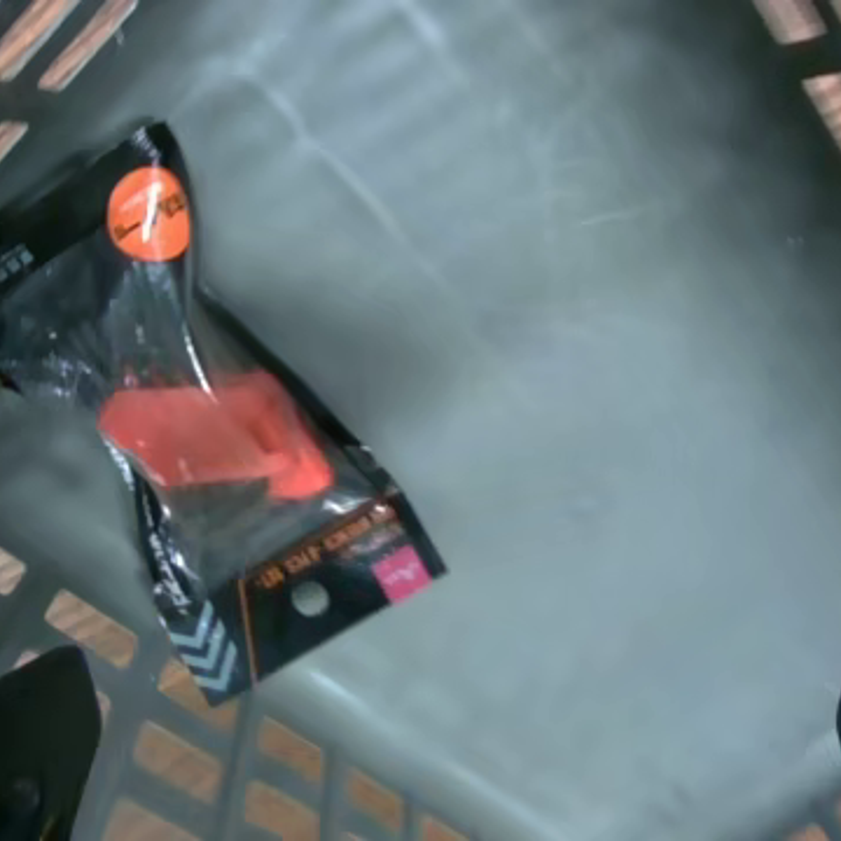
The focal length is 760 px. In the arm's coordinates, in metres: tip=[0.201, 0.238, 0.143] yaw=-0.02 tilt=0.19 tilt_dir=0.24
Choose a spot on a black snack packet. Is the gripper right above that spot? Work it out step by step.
Black snack packet: at (286, 547)
Spot straight below the gripper: (381, 360)
Offset right in the picture ≈ -0.030 m
Offset up in the picture ≈ -0.054 m
Picture right, in the arm's axes = (cos(yaw), sin(yaw)) = (cos(-0.02), sin(-0.02)) = (1.000, -0.020)
Picture up, in the arm's axes = (-sin(yaw), cos(yaw)) = (0.020, 1.000)
Move = offset right × picture right + offset up × picture up = -0.030 × (1.000, -0.020) + (-0.054) × (0.020, 1.000) = (-0.031, -0.053) m
Target = tip + move = (0.201, 0.238) + (-0.031, -0.053) = (0.170, 0.185) m
Length of the move = √((-0.031)² + (-0.053)²) = 0.061 m
Lined up (within 0.02 m)? 0.061 ≥ 0.02, so no
